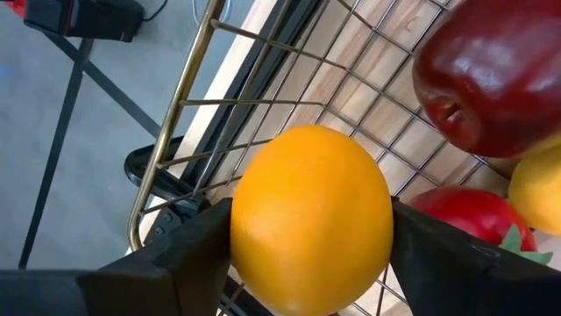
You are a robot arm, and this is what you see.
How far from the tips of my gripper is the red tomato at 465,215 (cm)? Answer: 8.9cm
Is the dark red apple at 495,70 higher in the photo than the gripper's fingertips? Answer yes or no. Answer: Yes
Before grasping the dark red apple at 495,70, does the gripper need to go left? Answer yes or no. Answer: No
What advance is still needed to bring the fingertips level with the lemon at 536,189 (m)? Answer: 0.030m
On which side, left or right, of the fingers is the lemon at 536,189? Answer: Right
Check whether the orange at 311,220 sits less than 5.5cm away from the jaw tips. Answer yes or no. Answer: Yes
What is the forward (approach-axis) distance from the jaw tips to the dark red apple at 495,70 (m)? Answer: 0.014m
